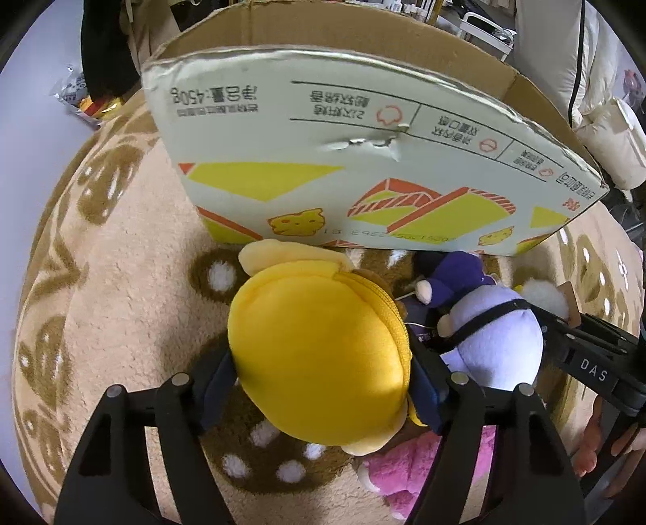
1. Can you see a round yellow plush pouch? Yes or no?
Yes.
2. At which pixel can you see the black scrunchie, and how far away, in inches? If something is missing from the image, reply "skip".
skip
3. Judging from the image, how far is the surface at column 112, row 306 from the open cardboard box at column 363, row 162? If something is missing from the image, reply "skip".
Around 6.8 in.
